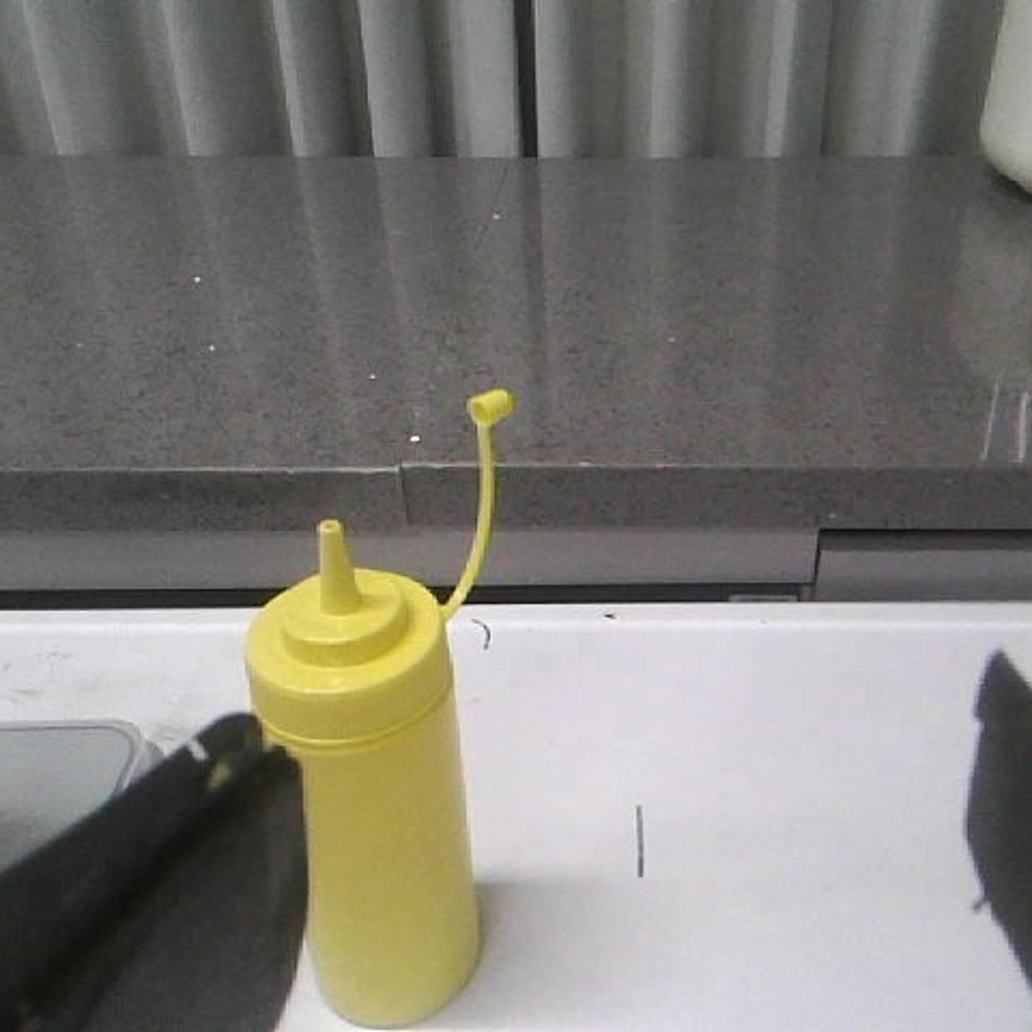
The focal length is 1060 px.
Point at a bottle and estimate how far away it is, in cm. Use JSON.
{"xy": [347, 656], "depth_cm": 31.3}
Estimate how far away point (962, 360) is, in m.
0.668
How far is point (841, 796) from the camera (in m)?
0.486
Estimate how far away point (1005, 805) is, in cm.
10.5
